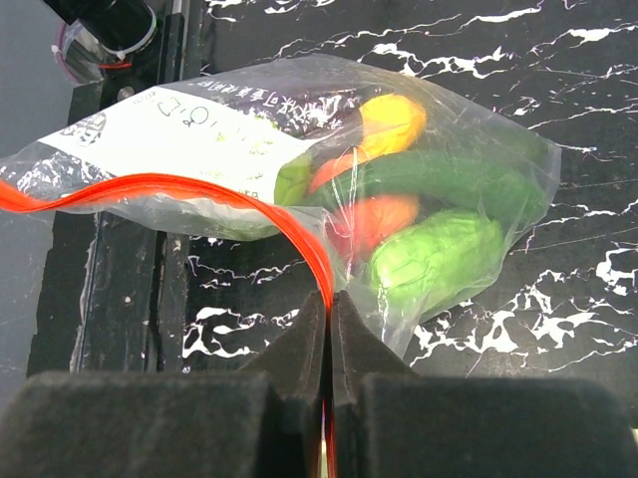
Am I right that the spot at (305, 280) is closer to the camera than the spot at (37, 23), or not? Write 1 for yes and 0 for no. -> 1
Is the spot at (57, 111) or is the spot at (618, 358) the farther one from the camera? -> The spot at (57, 111).
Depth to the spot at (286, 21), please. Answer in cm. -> 42.5 cm.
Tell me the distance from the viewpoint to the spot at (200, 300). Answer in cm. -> 35.9 cm.
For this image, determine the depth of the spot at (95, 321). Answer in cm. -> 38.4 cm.
